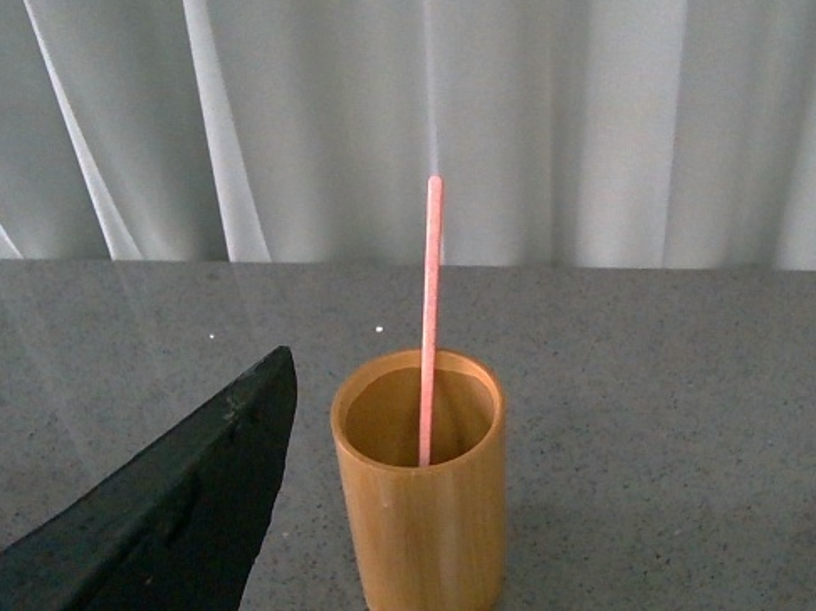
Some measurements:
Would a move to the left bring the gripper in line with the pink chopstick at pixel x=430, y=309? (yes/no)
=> yes
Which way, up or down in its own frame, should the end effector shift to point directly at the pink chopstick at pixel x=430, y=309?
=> down
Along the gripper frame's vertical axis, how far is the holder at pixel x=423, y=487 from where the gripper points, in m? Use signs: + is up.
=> -0.17
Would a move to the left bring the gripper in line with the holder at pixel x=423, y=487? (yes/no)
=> yes
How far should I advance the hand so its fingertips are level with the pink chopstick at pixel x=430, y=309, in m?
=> 0.19
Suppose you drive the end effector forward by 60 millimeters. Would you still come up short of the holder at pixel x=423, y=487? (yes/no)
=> yes
